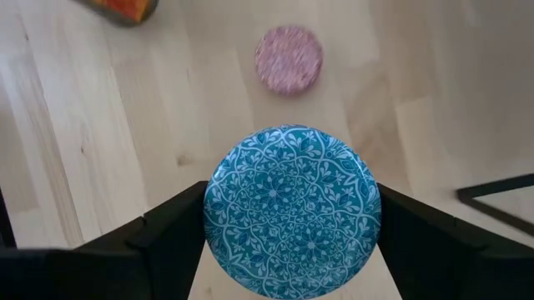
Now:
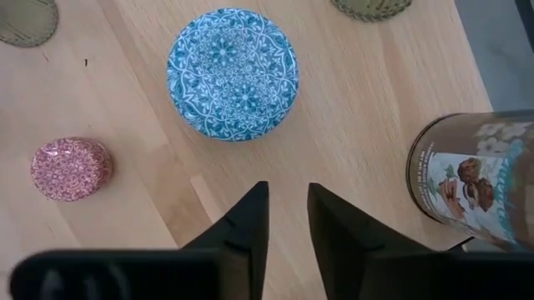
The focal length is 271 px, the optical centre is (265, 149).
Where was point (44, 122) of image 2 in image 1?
[260, 18]
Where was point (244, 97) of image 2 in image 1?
moved
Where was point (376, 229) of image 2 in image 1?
on the gripper
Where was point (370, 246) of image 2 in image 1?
on the gripper
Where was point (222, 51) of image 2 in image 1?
moved
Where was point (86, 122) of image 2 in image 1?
[299, 23]
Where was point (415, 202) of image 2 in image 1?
out of view
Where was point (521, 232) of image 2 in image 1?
out of view
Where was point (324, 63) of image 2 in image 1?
out of view
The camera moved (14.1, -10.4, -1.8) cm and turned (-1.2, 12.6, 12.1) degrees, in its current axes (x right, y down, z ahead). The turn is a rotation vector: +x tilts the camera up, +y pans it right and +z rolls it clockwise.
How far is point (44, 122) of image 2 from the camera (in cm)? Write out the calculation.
Match in image 1: (260, 18)
Lens distortion: small
Corrected for the turn = (260, 18) rotated by (1.2, -12.6, -12.1) degrees = (169, 16)
Disparity in x = 169 − 44 = 125 px
Pixels from centre = 169 − 265 = -96 px
Depth = (focal length × move right − pixels from centre × move ahead) / disparity = (271 × 14.1 − (-96) × (-1.8)) / 125 = (3821.1 − 172.8) / 125 = 3648.3 / 125 = 29.2 cm
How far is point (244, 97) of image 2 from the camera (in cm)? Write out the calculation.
Match in image 1: it moved, so can't triangulate
Depth by eye ≈ 11.6 cm
